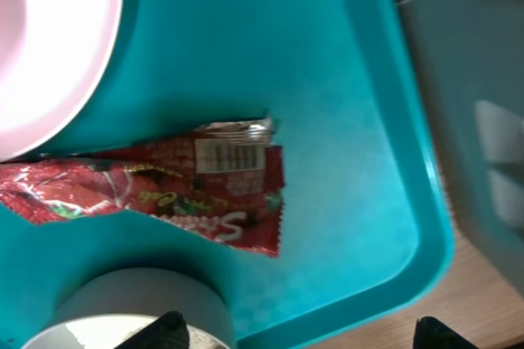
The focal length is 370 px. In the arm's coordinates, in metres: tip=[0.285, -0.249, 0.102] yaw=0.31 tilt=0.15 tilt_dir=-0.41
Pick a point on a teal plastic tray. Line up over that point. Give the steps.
Teal plastic tray: pixel (220, 60)
Spot straight below the gripper: (280, 180)
Offset right in the picture ≈ -0.024 m
Offset up in the picture ≈ 0.047 m
Picture right, in the arm's axes = (cos(yaw), sin(yaw)) = (cos(0.31), sin(0.31)) = (0.952, 0.305)
Picture up, in the arm's axes = (-sin(yaw), cos(yaw)) = (-0.305, 0.952)
Move = offset right × picture right + offset up × picture up = -0.024 × (0.952, 0.305) + 0.047 × (-0.305, 0.952) = (-0.037, 0.037) m
Goal = tip + move = (0.285, -0.249) + (-0.037, 0.037) = (0.248, -0.212) m
Length of the move = √((-0.037)² + 0.037²) = 0.052 m
Lined up before moving (within 0.02 m)? 0.052 ≥ 0.02, so no
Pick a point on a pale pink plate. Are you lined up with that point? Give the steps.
Pale pink plate: pixel (26, 46)
Spot straight below the gripper: (280, 180)
Offset right in the picture ≈ -0.095 m
Offset up in the picture ≈ 0.055 m
Picture right, in the arm's axes = (cos(yaw), sin(yaw)) = (cos(0.31), sin(0.31)) = (0.952, 0.305)
Picture up, in the arm's axes = (-sin(yaw), cos(yaw)) = (-0.305, 0.952)
Move = offset right × picture right + offset up × picture up = -0.095 × (0.952, 0.305) + 0.055 × (-0.305, 0.952) = (-0.107, 0.023) m
Goal = tip + move = (0.285, -0.249) + (-0.107, 0.023) = (0.178, -0.226) m
Length of the move = √((-0.107)² + 0.023²) = 0.109 m
Lined up (within 0.02 m)? 0.109 ≥ 0.02, so no
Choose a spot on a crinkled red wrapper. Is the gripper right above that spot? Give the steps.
Crinkled red wrapper: pixel (200, 179)
Spot straight below the gripper: (280, 180)
Offset right in the picture ≈ -0.035 m
Offset up in the picture ≈ 0.004 m
Picture right, in the arm's axes = (cos(yaw), sin(yaw)) = (cos(0.31), sin(0.31)) = (0.952, 0.305)
Picture up, in the arm's axes = (-sin(yaw), cos(yaw)) = (-0.305, 0.952)
Move = offset right × picture right + offset up × picture up = -0.035 × (0.952, 0.305) + 0.004 × (-0.305, 0.952) = (-0.035, -0.007) m
Goal = tip + move = (0.285, -0.249) + (-0.035, -0.007) = (0.250, -0.256) m
Length of the move = √((-0.035)² + (-0.007)²) = 0.036 m
Lined up (within 0.02 m)? 0.036 ≥ 0.02, so no
